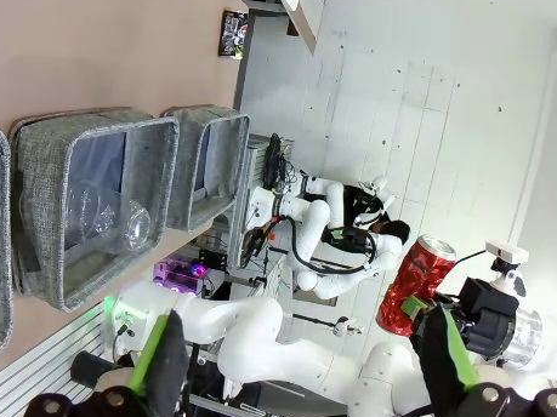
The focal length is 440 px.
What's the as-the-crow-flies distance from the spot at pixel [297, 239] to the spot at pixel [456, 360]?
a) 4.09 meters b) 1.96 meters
b) 1.96 meters
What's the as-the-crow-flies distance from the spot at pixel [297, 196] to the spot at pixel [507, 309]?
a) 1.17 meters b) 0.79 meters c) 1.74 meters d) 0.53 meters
c) 1.74 meters
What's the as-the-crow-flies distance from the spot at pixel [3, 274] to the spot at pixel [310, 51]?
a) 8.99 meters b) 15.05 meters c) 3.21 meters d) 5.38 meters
c) 3.21 meters
